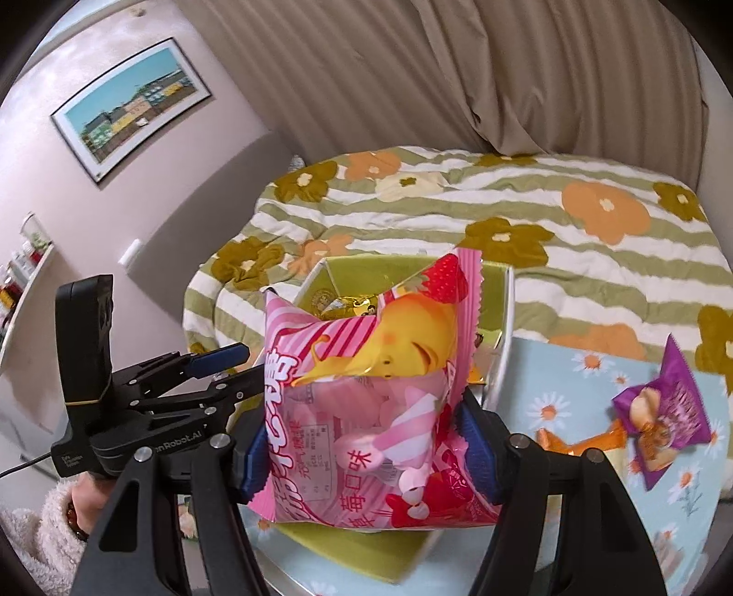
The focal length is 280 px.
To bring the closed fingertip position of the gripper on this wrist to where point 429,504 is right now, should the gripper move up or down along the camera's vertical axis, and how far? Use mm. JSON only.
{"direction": "down", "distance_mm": 34}

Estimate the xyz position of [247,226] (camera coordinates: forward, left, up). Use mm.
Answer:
(992, 464, 334)

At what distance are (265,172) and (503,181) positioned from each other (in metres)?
1.060

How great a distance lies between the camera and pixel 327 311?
0.353 m

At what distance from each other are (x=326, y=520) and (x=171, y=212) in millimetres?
1262

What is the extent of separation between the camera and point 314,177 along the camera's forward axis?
3.455ft

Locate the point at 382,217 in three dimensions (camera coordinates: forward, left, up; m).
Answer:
(0.876, -0.050, 0.306)

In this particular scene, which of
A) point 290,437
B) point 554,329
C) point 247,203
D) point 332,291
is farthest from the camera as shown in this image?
point 247,203

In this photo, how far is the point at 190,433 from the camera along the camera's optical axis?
134 mm

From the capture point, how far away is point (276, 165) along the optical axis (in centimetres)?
122.6

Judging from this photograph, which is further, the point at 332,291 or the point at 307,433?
the point at 332,291

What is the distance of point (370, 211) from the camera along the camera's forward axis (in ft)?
2.985

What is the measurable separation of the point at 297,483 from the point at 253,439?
0.072 feet

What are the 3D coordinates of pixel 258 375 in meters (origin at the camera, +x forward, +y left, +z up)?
(0.182, 0.075, -0.044)

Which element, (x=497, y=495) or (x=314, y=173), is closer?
(x=497, y=495)

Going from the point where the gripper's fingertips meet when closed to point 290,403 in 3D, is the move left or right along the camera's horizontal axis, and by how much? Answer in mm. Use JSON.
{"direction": "left", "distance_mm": 24}

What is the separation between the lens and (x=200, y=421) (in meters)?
0.139

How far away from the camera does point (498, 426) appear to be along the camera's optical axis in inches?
3.20

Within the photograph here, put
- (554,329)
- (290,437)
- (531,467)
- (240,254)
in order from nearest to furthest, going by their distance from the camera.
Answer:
(531,467) → (290,437) → (554,329) → (240,254)

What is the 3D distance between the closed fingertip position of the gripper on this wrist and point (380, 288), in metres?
0.229

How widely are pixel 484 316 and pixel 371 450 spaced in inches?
10.07

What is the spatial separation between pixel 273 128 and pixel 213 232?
0.652m

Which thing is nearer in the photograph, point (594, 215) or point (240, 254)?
point (594, 215)

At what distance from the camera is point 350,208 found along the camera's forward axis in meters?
0.966

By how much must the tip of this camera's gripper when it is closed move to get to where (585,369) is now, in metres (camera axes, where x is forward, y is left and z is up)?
(0.126, -0.260, -0.032)

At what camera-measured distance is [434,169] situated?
3.070 ft

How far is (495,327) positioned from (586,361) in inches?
5.27
